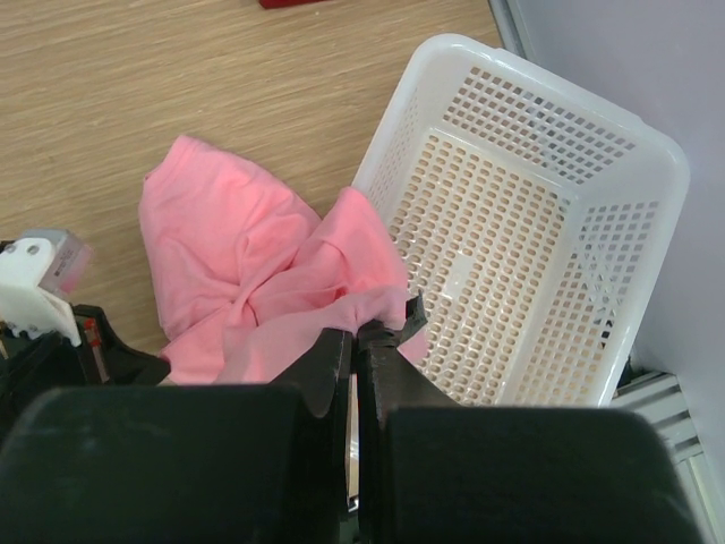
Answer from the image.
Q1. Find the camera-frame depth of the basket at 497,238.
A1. The basket at 497,238 lies at roughly 0.467 m from the camera.

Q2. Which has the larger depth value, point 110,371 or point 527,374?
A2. Ranking point 110,371 and point 527,374 by depth, the farther comes out as point 527,374.

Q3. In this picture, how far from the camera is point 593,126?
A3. Seen from the camera, point 593,126 lies at a depth of 0.388 m.

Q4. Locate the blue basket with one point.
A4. I can't answer that: there isn't a blue basket in the photo.

